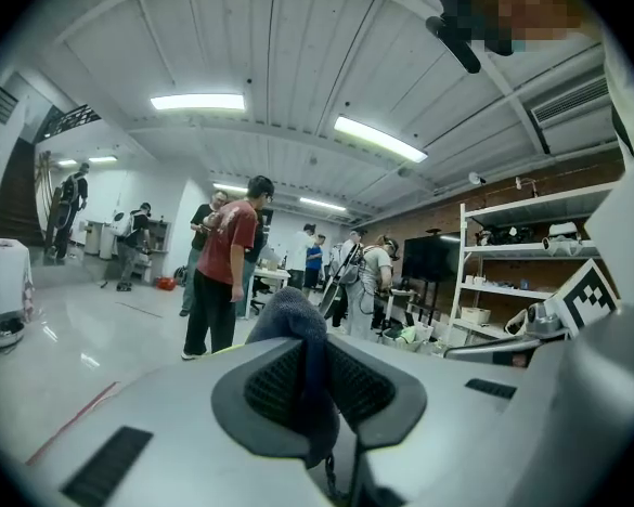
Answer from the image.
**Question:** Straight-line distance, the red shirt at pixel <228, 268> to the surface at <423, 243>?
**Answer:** around 3.01 m

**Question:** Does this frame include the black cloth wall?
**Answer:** nope

